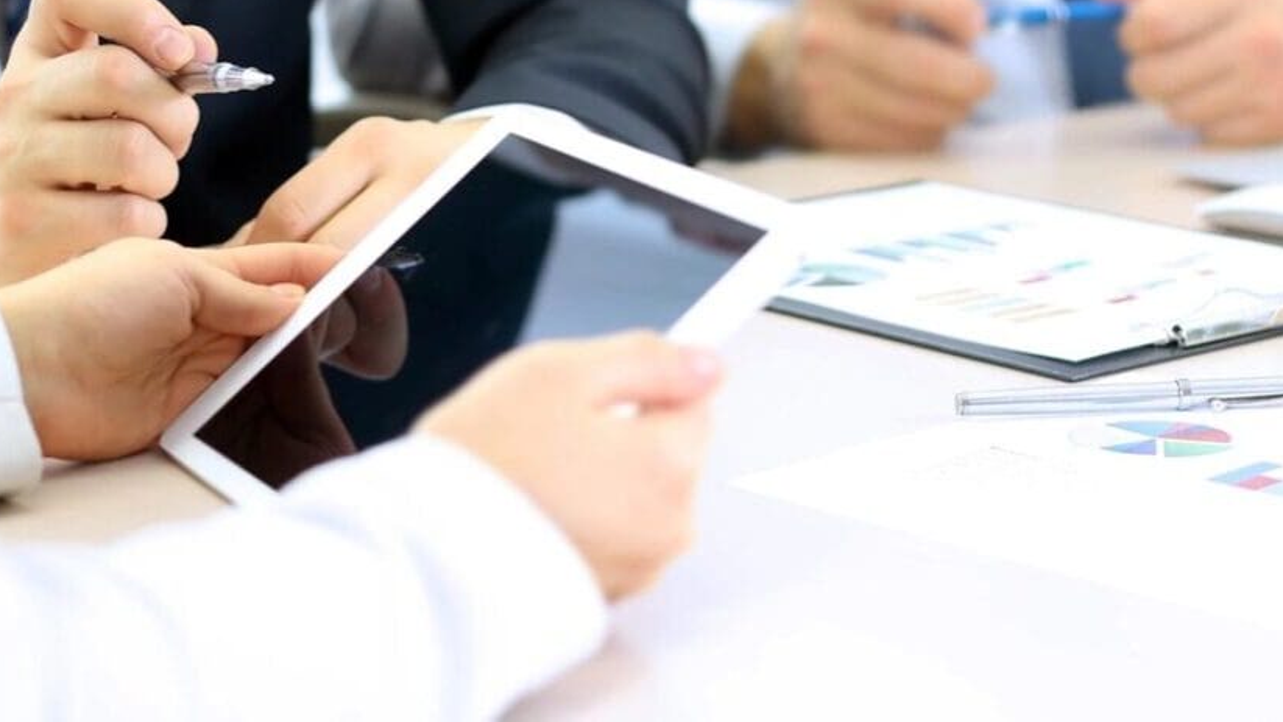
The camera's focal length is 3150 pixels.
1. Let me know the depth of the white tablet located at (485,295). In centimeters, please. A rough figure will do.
around 116 cm
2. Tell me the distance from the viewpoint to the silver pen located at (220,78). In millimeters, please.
around 1231 mm
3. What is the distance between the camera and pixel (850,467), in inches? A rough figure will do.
around 46 in
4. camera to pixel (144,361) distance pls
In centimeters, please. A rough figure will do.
around 117 cm
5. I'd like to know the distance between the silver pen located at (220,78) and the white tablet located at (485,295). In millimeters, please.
around 150 mm
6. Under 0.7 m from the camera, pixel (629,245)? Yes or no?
no
